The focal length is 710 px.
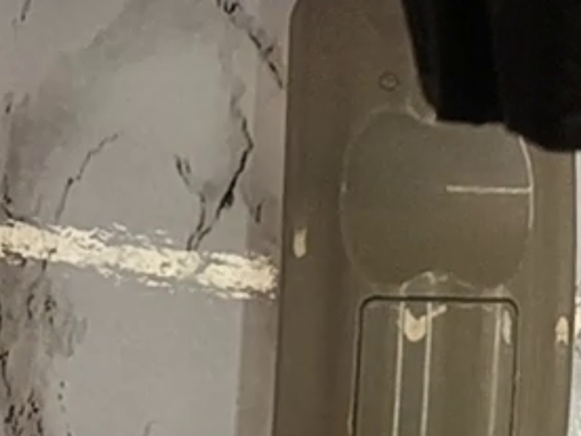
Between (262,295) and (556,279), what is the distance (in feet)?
0.17

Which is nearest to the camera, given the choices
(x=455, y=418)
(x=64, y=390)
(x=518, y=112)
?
(x=518, y=112)

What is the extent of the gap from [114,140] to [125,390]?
4.7 cm

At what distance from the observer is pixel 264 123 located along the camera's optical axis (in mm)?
130

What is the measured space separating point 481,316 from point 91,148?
7.7 centimetres

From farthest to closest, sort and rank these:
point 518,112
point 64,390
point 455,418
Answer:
point 64,390
point 455,418
point 518,112

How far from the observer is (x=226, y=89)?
131 millimetres

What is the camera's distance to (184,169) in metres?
0.13

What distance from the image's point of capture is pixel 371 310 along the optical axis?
0.10 m

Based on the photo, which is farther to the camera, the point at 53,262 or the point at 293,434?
the point at 53,262

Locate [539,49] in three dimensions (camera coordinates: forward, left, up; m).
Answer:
(0.042, -0.016, 0.010)

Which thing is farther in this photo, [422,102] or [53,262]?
[53,262]

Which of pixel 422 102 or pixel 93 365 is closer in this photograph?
pixel 422 102

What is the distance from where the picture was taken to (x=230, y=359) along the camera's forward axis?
0.13 metres

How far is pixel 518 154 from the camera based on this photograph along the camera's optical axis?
0.348 feet

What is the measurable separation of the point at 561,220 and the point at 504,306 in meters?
0.02

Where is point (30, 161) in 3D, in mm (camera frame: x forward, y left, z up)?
(132, 51, 11)

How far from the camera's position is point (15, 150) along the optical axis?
132mm

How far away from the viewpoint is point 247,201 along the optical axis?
129 mm

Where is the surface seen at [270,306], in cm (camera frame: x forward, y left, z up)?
(12.7, 0.4, -1.6)

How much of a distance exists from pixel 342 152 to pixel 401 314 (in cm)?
2.6

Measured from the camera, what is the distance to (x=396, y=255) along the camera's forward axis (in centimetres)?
10.6
